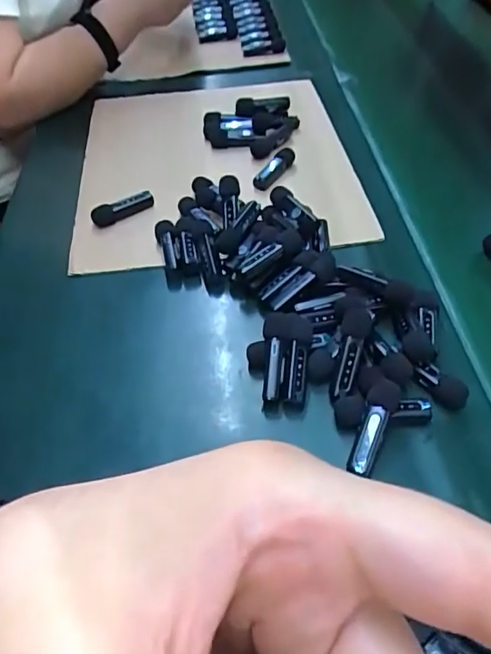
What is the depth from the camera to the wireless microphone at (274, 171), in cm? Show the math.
Edge pixels: (293, 150), (255, 188)
True span parallel to the image plane ≈ 5.7 cm
Apparent span = √((293 - 255)² + (188 - 150)²) = 54 px
Focal length ≈ 520 px
Depth = focal length · true span / apparent span = 520 · 5.7 / 54 = 54.9 cm
